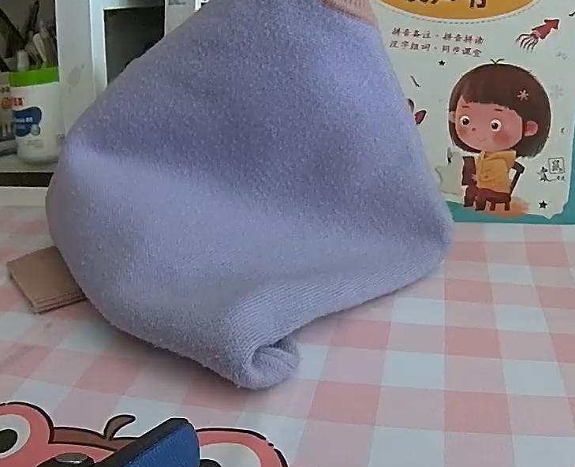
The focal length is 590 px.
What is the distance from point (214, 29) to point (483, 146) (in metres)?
0.208

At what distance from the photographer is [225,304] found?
9.28 inches

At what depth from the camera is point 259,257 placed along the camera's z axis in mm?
278

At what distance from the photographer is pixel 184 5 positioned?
1.477 ft

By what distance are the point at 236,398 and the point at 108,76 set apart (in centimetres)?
38.1

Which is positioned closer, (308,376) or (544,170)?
(308,376)

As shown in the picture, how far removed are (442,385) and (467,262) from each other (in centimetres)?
12.4

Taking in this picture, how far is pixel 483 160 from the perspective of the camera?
0.388 meters

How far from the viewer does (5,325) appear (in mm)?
288

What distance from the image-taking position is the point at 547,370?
235 mm

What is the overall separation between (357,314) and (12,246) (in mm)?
257

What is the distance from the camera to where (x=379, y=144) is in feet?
0.974

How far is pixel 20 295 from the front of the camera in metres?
0.319

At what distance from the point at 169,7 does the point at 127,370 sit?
325 mm

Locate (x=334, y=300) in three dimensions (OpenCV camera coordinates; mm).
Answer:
(22, 31, 271)

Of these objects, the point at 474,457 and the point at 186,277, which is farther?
the point at 186,277

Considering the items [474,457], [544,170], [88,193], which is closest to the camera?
[474,457]

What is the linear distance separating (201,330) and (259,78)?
0.407 feet

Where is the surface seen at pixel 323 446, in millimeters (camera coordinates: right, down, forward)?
(12, 76, 202)

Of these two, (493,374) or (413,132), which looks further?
(413,132)

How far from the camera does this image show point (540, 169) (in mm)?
375

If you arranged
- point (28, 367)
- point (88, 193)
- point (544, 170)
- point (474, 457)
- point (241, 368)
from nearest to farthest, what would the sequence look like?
point (474, 457) → point (241, 368) → point (28, 367) → point (88, 193) → point (544, 170)

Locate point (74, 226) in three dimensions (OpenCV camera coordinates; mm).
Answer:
(-109, -5, 286)
